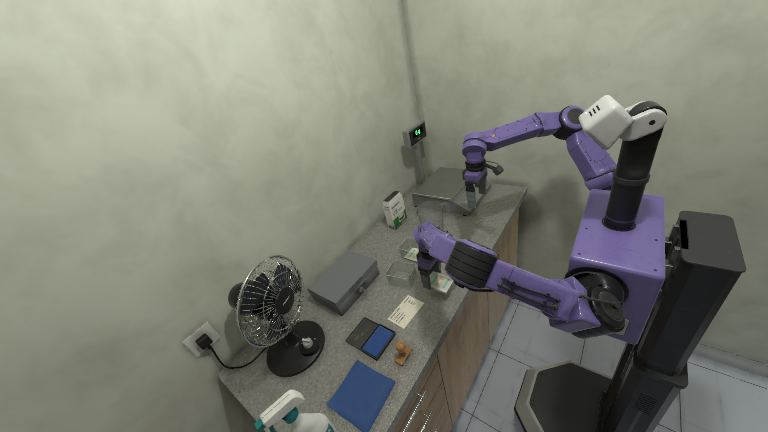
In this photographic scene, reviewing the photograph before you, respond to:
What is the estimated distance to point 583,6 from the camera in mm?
1056

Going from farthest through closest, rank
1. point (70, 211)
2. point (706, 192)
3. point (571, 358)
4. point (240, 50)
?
point (571, 358) > point (706, 192) > point (240, 50) > point (70, 211)

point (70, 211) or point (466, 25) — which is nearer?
point (70, 211)

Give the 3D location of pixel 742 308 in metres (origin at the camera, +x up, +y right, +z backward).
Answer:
(-0.414, 1.603, -1.289)

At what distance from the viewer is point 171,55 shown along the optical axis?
0.759 meters

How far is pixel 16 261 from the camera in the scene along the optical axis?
61.7 centimetres

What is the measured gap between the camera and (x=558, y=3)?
42.94 inches

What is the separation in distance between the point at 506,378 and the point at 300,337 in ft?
4.149

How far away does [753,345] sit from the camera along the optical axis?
1346 millimetres

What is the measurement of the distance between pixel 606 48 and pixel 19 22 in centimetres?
165.3

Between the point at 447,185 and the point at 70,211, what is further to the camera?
the point at 447,185

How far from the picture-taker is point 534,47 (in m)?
1.208

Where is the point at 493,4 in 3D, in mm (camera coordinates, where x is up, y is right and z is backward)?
(887, 459, -1209)

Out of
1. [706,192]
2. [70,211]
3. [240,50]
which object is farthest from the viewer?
[706,192]

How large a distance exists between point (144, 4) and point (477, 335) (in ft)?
5.548

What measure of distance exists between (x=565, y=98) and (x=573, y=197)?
0.495 meters

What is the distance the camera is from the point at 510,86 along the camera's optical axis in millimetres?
1343

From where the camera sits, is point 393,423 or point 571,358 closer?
point 393,423

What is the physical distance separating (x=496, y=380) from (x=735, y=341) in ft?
3.697

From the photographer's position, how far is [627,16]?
100.6 cm

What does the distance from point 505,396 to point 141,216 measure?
1.812 m

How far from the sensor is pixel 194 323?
925mm

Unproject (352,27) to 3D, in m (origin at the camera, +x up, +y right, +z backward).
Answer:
(0.792, -0.132, -1.212)
